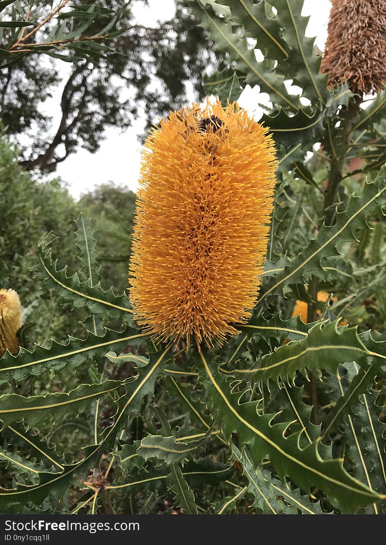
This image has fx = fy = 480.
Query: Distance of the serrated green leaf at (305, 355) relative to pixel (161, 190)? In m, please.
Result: Approximately 0.171 metres.
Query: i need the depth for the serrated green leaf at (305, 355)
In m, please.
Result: Estimated at 0.314 metres.
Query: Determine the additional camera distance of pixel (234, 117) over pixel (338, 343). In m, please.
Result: Looks like 0.099 metres.
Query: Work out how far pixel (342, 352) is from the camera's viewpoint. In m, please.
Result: 0.289 metres, roughly.
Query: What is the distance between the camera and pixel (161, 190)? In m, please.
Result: Around 0.387 metres.
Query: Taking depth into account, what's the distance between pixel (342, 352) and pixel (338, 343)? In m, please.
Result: 0.006 metres
